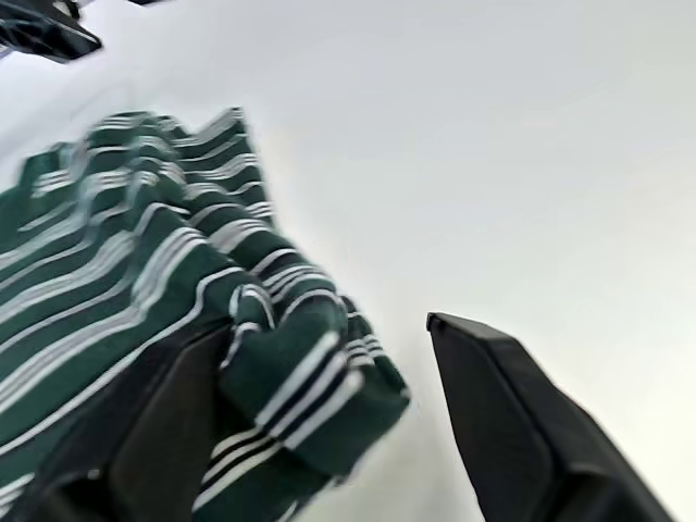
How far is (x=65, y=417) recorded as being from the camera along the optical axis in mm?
115

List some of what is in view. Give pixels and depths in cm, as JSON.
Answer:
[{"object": "T-shirt", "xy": [283, 358], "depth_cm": 8.0}]

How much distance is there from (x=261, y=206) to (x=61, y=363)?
10.2cm

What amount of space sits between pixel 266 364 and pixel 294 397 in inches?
0.40

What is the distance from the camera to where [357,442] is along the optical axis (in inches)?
3.17

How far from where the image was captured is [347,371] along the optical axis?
0.259 feet

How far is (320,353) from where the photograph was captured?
0.080 metres

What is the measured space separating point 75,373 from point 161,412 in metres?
0.084

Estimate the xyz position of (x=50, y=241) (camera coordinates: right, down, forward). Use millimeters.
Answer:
(-151, -23, 169)

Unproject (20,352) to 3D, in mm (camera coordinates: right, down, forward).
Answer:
(-130, 26, 131)

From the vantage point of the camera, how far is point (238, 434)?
86 mm

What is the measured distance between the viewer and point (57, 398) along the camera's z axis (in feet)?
0.386

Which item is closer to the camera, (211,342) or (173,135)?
(211,342)

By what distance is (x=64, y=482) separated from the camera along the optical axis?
4.8cm

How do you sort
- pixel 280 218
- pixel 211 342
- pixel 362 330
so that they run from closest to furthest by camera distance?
pixel 211 342 → pixel 362 330 → pixel 280 218

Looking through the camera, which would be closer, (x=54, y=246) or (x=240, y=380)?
(x=240, y=380)

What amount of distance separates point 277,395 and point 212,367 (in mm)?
17

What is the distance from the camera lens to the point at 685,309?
106 mm
